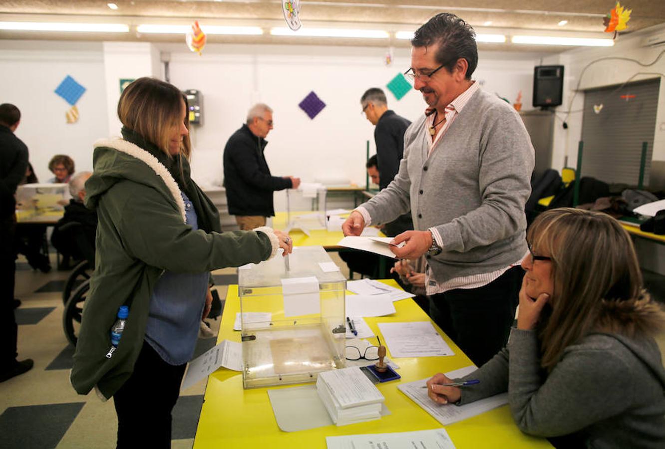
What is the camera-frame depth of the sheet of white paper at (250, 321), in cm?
150.7
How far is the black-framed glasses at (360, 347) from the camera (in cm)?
143.3
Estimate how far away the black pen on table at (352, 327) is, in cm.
160.6
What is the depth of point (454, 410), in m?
1.134
